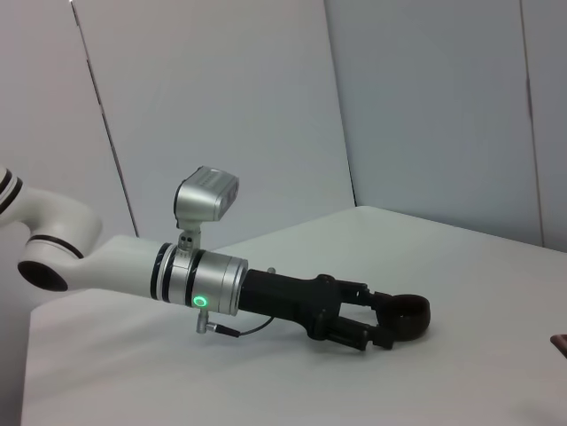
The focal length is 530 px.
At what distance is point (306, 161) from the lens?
96.7 centimetres

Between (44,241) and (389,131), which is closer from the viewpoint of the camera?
(44,241)

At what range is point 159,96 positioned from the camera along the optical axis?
0.838 m

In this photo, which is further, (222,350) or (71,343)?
(71,343)

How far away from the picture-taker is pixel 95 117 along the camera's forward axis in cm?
80.5

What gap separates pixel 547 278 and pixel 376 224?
0.343 meters

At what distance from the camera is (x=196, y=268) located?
0.508m

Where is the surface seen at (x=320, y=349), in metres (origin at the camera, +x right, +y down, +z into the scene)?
(0.030, 0.131, 0.524)

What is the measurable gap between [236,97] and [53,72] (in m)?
0.274

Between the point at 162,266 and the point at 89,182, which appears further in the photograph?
the point at 89,182

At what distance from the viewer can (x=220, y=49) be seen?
0.865 m

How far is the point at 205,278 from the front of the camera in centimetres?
50.6

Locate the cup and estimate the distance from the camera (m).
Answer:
[403,315], 0.508 m

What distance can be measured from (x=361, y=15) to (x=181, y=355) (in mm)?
592

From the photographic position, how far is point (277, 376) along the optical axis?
0.489 metres

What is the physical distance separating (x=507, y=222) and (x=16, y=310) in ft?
2.325

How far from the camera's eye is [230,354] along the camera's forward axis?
54.7 cm

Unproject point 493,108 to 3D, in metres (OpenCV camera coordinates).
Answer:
(0.262, -0.135, 0.693)
